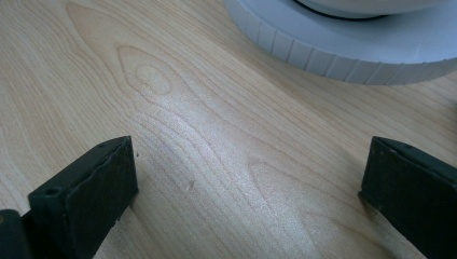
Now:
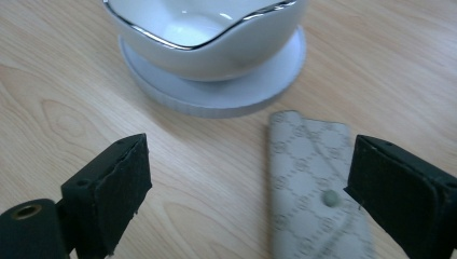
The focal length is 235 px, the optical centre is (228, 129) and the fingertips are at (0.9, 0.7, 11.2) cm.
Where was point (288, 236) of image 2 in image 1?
out of view
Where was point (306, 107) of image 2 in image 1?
out of view
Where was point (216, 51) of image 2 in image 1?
out of view
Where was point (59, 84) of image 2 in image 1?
[141, 28]
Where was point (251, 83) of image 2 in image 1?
[428, 28]
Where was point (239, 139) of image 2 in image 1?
[413, 119]
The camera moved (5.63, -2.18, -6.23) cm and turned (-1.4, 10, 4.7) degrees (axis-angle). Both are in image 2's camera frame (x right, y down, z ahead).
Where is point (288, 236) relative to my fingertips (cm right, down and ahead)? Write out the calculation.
Match in image 1: out of view, so can't triangulate
Estimated depth ≈ 13.4 cm
Right of the camera = (x − centre x) × depth ÷ focal length = (288 − 228) × 13.4 ÷ 235 = 3.4 cm
Down from the camera = (y − centre y) × depth ÷ focal length = (236 − 129) × 13.4 ÷ 235 = 6.1 cm
Offset = (right, down, depth) − fingertips = (3.4, 6.1, 13.4) − (0.9, 0.7, 11.2) = (2.5, 5.4, 2.2) cm
Is that point where the fingertips would close? no
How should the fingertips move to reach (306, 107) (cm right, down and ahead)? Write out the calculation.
Match in image 1: out of view, so can't triangulate
Estimated depth ≈ 20.4 cm
Right of the camera = (x − centre x) × depth ÷ focal length = (306 − 228) × 20.4 ÷ 235 = 6.8 cm
Down from the camera = (y − centre y) × depth ÷ focal length = (107 − 129) × 20.4 ÷ 235 = -1.9 cm
Offset = (right, down, depth) − fingertips = (6.8, -1.9, 20.4) − (0.9, 0.7, 11.2) = (5.9, -2.6, 9.2) cm
Is that point where the fingertips would close? no
